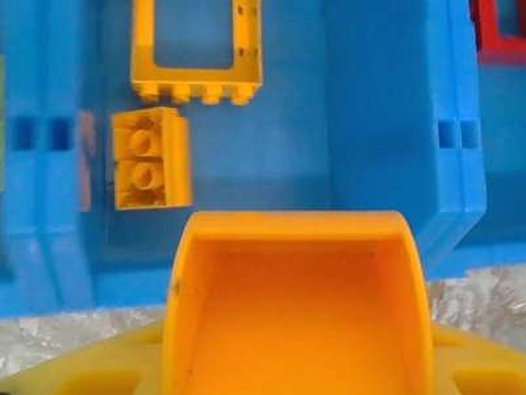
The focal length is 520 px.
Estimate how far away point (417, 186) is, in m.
0.21
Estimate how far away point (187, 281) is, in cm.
6.9
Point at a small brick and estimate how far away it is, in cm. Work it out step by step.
Position in the image: (149, 158)
Edge pixels: (149, 108), (153, 208)
Size in the image = sqrt((153 - 149)^2 + (208 - 108)^2) = 100 px
Real size: about 4.8 cm
Depth = focal length * real size / size in the image = 520 * 4.8 / 100 = 25.0 cm
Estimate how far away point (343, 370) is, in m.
0.07
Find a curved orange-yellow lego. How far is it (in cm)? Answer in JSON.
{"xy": [296, 321], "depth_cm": 7.5}
